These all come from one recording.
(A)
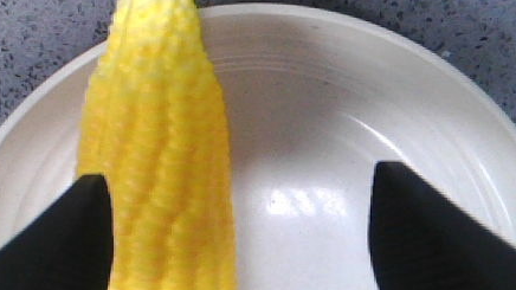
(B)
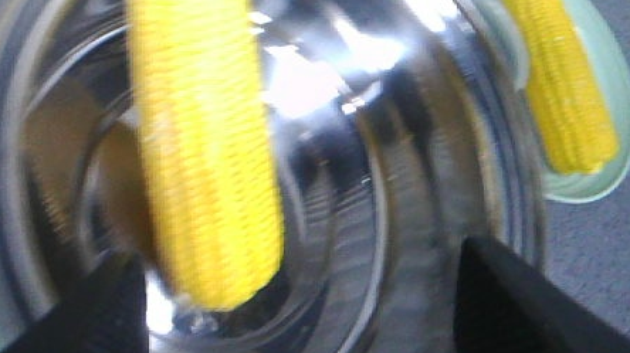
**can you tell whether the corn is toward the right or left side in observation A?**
Left

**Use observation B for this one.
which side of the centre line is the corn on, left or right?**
Right

